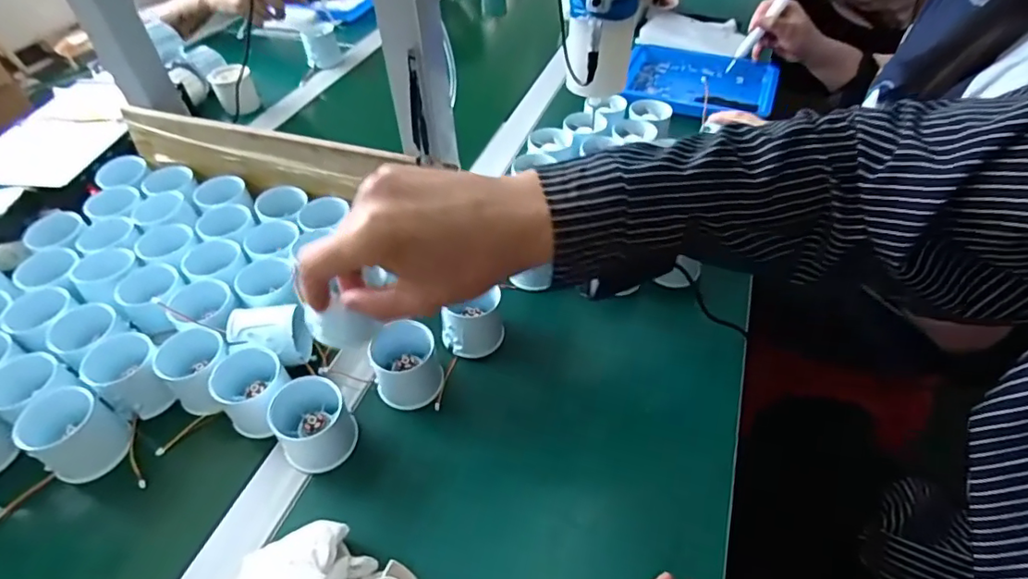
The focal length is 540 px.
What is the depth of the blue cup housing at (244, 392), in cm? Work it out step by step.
Opposite edges: (251, 345), (251, 438)
Physical size ≈ 7.4 cm
Size in the image = 438 − 345 = 93 px
Distance from the camera = focal length × physical size / size in the image = 540 × 7.4 / 93 = 43.0 cm
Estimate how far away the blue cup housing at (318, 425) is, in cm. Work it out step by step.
Opposite edges: (292, 379), (337, 467)
Physical size ≈ 7.4 cm
Size in the image = √((337 − 292)² + (467 − 379)²) = 99 px
Distance from the camera = focal length × physical size / size in the image = 540 × 7.4 / 99 = 40.4 cm
